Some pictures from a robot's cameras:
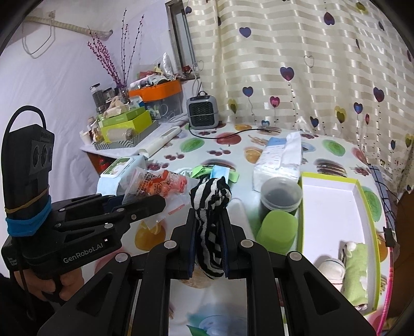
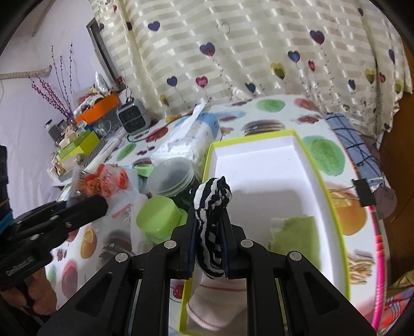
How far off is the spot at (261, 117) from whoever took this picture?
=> Estimated at 36.1 centimeters.
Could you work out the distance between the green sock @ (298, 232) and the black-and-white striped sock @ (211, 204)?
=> Estimated: 8.7 centimeters.
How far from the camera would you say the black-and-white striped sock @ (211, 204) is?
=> Close to 10.6 centimeters.
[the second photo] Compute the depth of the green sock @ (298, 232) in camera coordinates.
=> I'd estimate 11.9 centimeters.
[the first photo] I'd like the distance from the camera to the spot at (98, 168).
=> Looks like 101.6 centimeters.
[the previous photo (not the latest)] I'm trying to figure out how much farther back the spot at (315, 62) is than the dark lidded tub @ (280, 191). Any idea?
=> The spot at (315, 62) is farther by 15.8 centimeters.
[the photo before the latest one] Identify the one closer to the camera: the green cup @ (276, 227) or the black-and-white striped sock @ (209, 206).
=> That would be the black-and-white striped sock.
